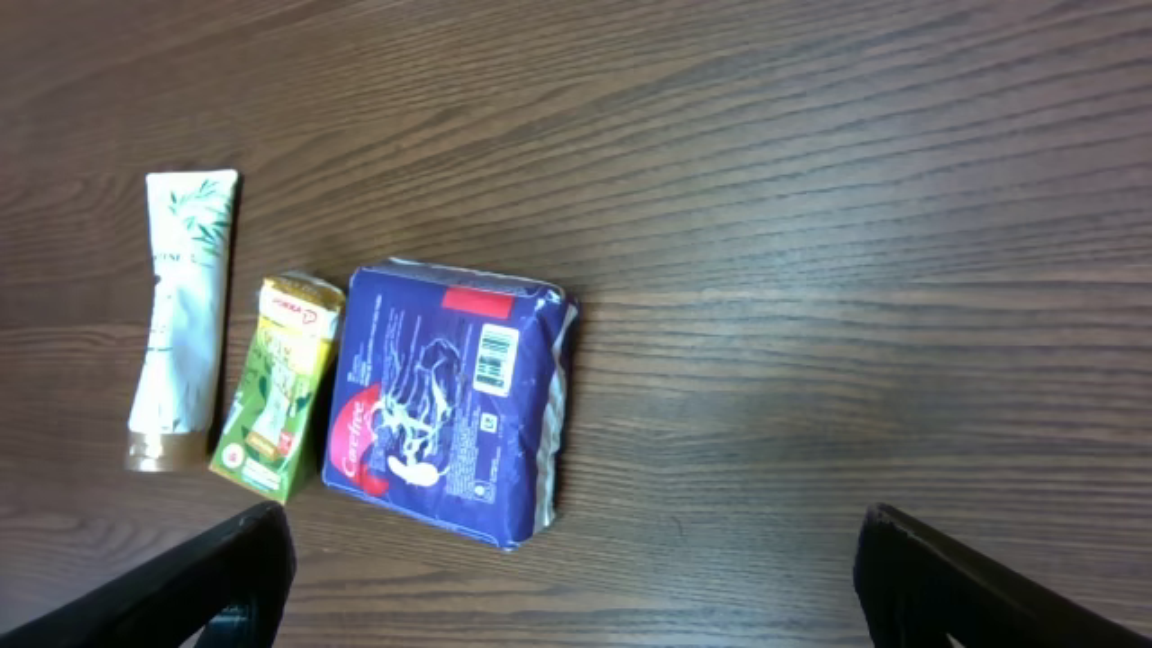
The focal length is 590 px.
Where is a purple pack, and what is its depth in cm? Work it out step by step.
Pixel: (450, 395)
Endpoints: (433, 523), (470, 270)
Apparent span = √((470 − 433)² + (523 − 270)²) = 256 px
Physical span ≈ 13.1 cm
Depth = focal length × physical span / apparent span = 590 × 13.1 / 256 = 30.2 cm
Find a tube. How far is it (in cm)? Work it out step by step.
Pixel: (189, 197)
Endpoints: (171, 469), (192, 173)
Apparent span = √((192 − 171)² + (469 − 173)²) = 297 px
Physical span ≈ 21.0 cm
Depth = focal length × physical span / apparent span = 590 × 21.0 / 297 = 41.7 cm
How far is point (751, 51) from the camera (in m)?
0.293
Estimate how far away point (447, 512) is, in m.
0.291
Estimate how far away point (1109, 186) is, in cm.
24.1
